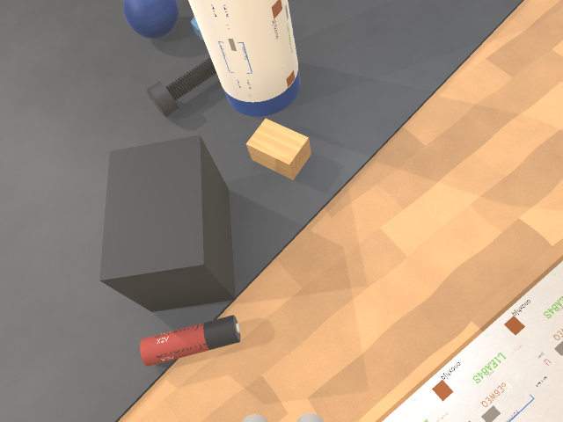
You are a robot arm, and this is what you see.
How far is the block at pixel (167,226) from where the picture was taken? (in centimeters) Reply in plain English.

In this image, the depth of the block at pixel (167,226) is roughly 21.3 cm.

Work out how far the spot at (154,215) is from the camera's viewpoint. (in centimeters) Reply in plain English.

The spot at (154,215) lies at roughly 21.7 cm from the camera.

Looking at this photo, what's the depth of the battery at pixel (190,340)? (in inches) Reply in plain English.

The distance from the camera to the battery at pixel (190,340) is 9.2 in.

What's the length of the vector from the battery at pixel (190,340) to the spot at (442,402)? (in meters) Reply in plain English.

The battery at pixel (190,340) and the spot at (442,402) sit about 0.869 m from each other.

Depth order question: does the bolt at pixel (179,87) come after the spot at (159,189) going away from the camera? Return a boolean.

True

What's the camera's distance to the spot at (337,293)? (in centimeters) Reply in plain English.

The spot at (337,293) lies at roughly 24.9 cm from the camera.

